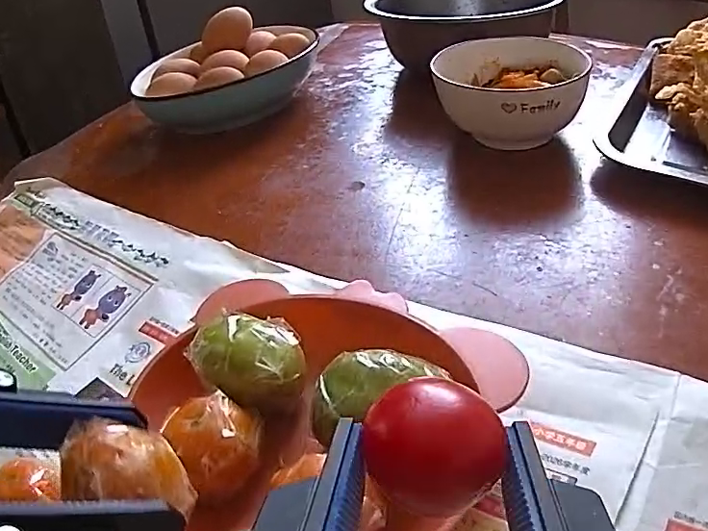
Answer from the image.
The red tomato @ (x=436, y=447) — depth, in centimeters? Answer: about 11.0 cm
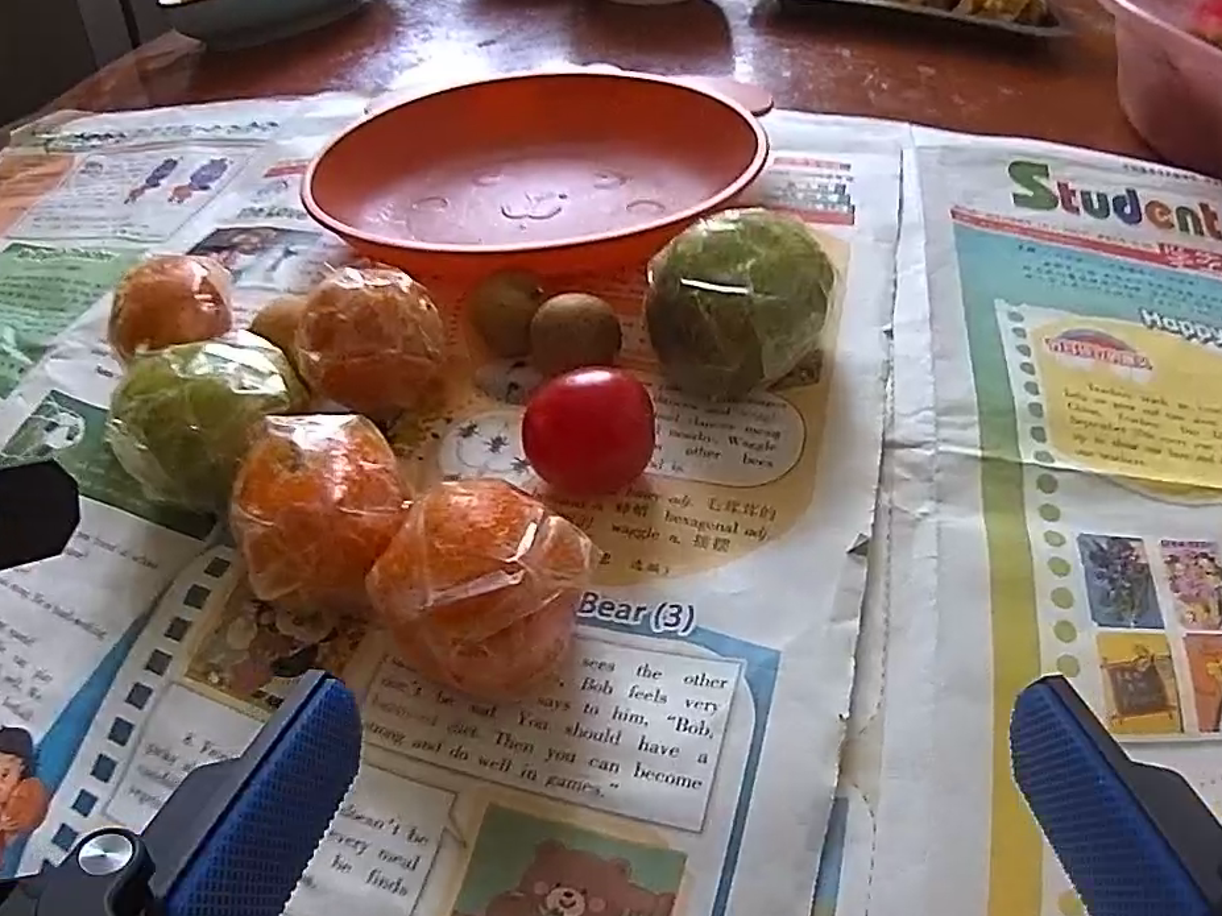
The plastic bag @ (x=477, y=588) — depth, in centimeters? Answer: about 13.0 cm
